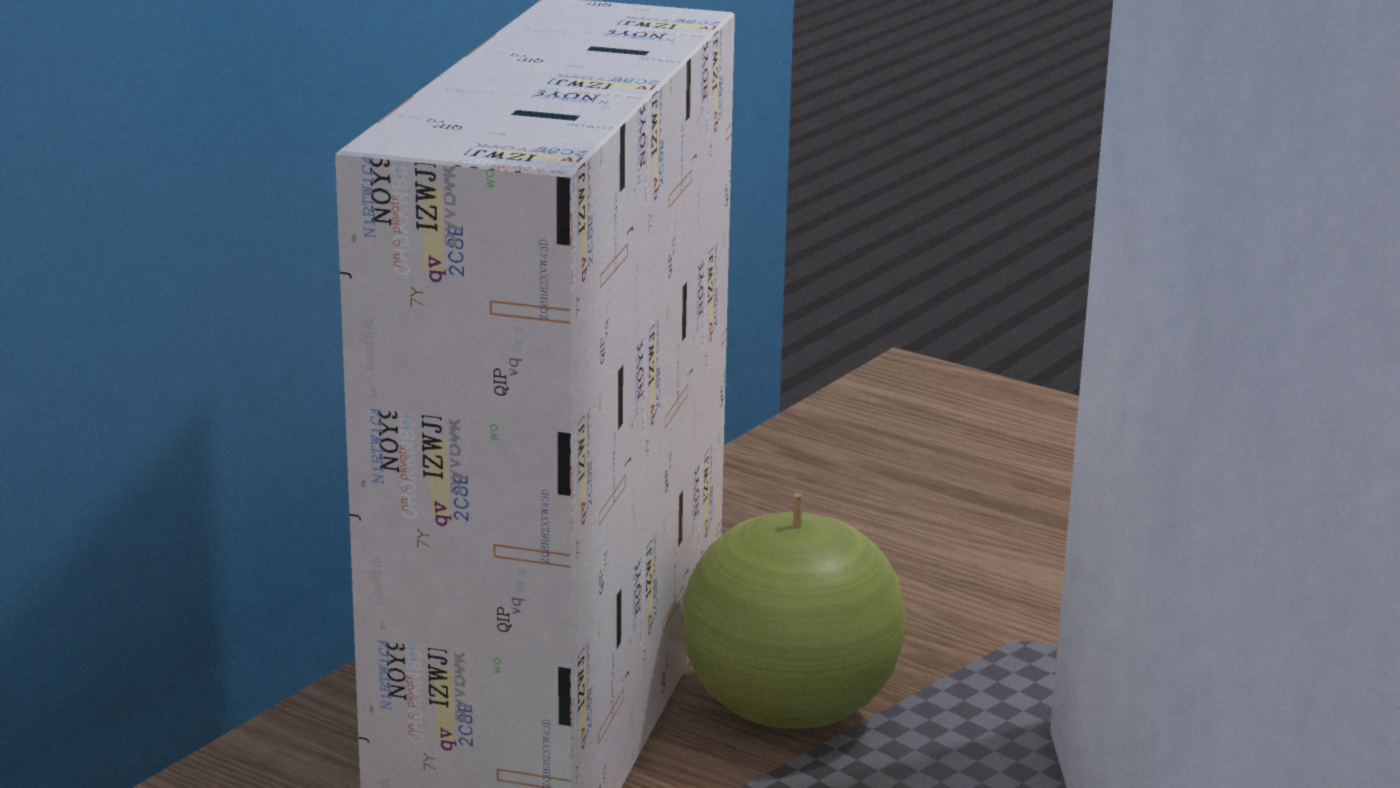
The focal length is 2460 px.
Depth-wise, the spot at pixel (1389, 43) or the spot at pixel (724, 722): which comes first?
The spot at pixel (1389, 43) is the nearer one.
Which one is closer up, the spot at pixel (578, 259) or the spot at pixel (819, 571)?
The spot at pixel (578, 259) is in front.
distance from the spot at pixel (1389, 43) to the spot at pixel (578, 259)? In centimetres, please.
Best guess: 23.6 centimeters.
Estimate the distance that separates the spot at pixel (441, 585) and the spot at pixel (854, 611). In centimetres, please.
They're about 13.2 centimeters apart.
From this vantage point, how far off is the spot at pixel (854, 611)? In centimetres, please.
I'd say 70.3 centimeters.
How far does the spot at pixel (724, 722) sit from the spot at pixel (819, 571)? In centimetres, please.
Best guess: 6.6 centimeters.
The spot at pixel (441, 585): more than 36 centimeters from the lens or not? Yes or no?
yes
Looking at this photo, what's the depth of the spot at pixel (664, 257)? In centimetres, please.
Its depth is about 67.7 centimeters.
